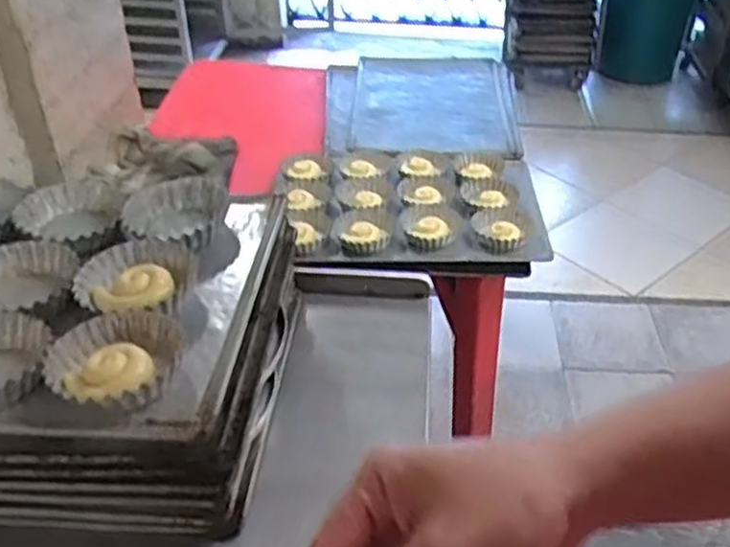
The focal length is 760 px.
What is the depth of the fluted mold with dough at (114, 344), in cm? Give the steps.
Edge pixels: (44, 359), (180, 359)
Real size ≈ 10.3 cm
Size in the image = 180 - 44 = 136 px
Depth = focal length · real size / size in the image = 760 · 10.3 / 136 = 57.6 cm
